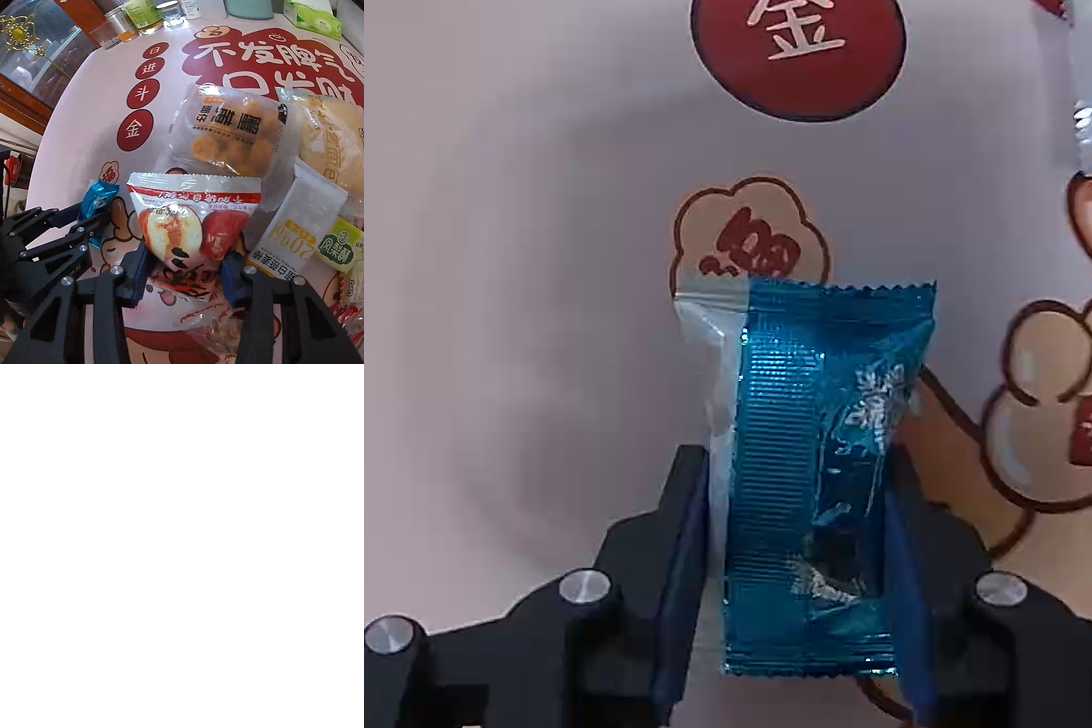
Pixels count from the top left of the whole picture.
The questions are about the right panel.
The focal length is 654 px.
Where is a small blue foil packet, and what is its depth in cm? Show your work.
Position in the image: (826, 475)
Edge pixels: (729, 469), (885, 483)
Apparent span = √((885 - 729)² + (483 - 469)²) = 157 px
Real span ≈ 2.6 cm
Depth = focal length × real span / apparent span = 654 × 2.6 / 157 = 10.8 cm
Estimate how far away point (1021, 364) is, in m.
0.136
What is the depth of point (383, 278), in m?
0.140
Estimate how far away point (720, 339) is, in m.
0.115
